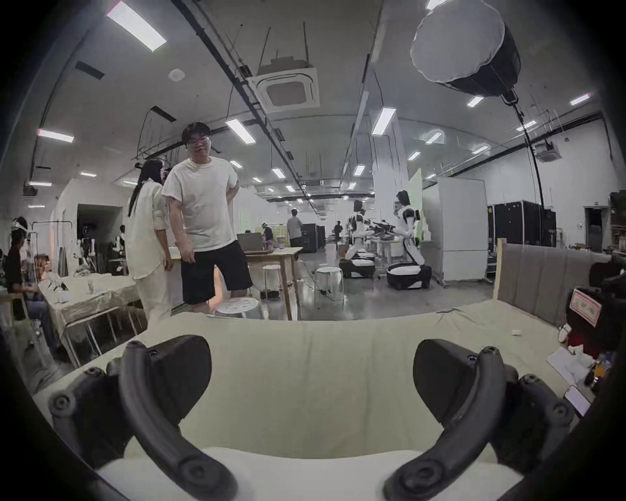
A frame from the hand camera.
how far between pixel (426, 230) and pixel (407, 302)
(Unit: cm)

167 cm

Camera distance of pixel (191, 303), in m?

1.15 m

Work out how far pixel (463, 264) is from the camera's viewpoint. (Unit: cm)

244 cm

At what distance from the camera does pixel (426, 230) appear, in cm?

305 cm

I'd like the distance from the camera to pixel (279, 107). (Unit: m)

2.66 m

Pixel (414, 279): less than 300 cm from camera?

Yes

